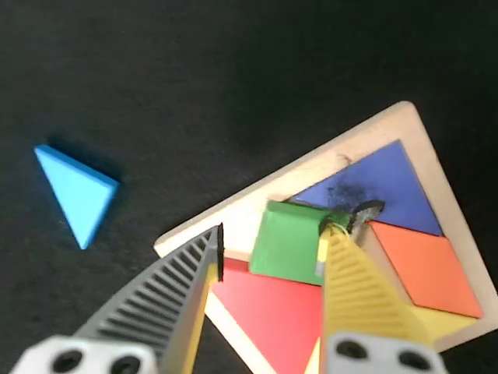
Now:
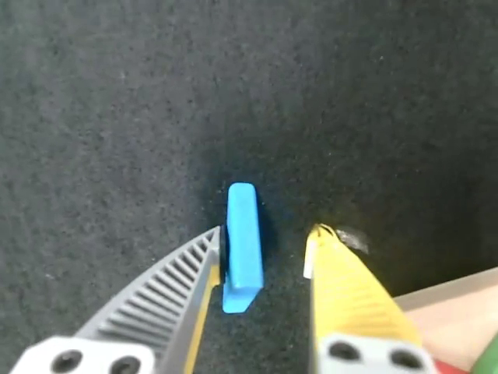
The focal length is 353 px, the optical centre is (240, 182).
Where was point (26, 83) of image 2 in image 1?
out of view
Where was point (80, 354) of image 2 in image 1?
on the gripper
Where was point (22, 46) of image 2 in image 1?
out of view
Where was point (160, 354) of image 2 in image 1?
on the gripper
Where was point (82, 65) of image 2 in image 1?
out of view
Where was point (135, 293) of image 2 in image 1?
on the gripper
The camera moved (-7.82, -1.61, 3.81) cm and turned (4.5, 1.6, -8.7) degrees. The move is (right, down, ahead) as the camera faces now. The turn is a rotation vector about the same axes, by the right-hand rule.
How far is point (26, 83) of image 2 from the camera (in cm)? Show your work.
Match in image 1: out of view, so can't triangulate
Depth by eye: about 11.0 cm
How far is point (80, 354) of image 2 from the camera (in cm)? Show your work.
Match in image 1: it moves with the camera, so can't triangulate
Depth by eye: about 7.1 cm
